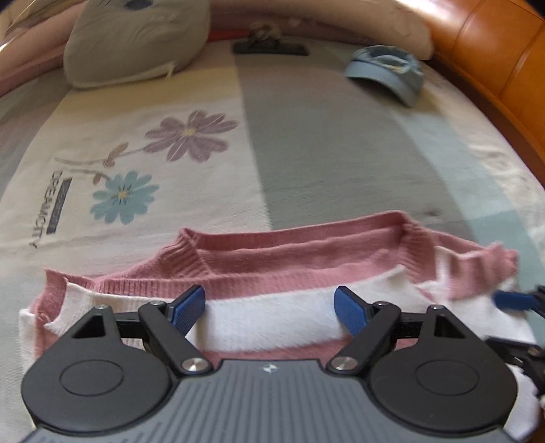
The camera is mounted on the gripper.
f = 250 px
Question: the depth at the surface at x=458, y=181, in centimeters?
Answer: 28.8 cm

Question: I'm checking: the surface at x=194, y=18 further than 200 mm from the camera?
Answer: yes

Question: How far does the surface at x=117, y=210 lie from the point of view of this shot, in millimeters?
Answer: 211 mm

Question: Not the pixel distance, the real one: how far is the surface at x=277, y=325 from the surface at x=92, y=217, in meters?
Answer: 0.198 m

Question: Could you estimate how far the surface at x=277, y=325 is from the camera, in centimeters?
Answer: 14.7 cm

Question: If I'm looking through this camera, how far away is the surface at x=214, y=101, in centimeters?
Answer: 31.8 cm

